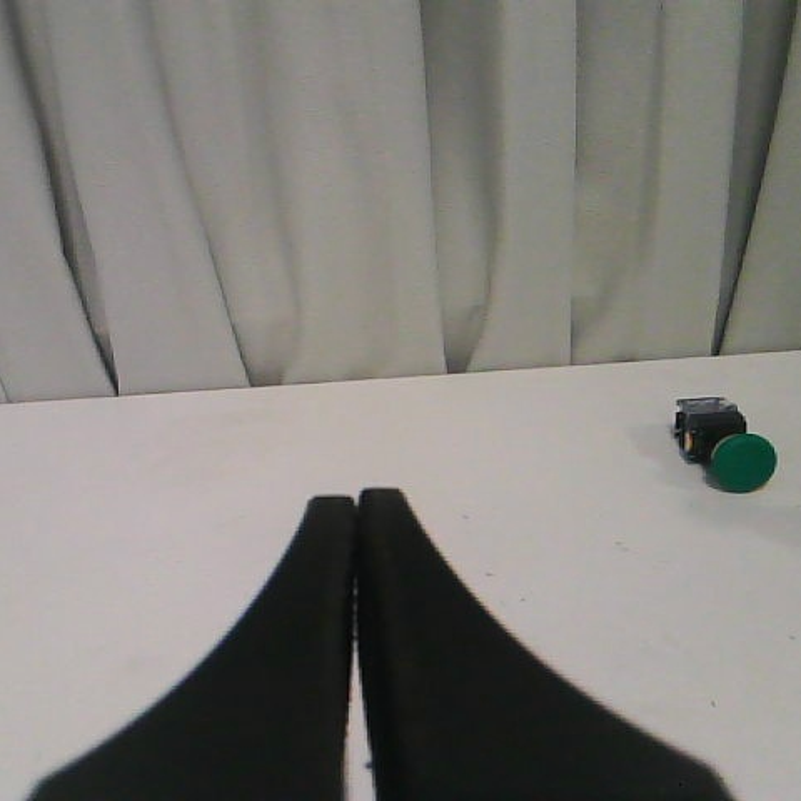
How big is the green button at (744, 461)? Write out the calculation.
Real size ~ 3.8 cm
Endpoints: (744, 434), (744, 491)
Size in pixels = 491 - 434 = 57 px
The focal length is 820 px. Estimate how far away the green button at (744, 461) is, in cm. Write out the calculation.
Distance = focal length * real size / size in pixels = 820 * 3.8 / 57 = 54.7 cm
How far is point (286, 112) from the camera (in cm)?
60.0
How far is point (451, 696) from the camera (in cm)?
7.0
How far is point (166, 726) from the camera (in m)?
0.066
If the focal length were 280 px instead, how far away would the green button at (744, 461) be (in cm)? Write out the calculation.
Distance = focal length * real size / size in pixels = 280 * 3.8 / 57 = 18.7 cm
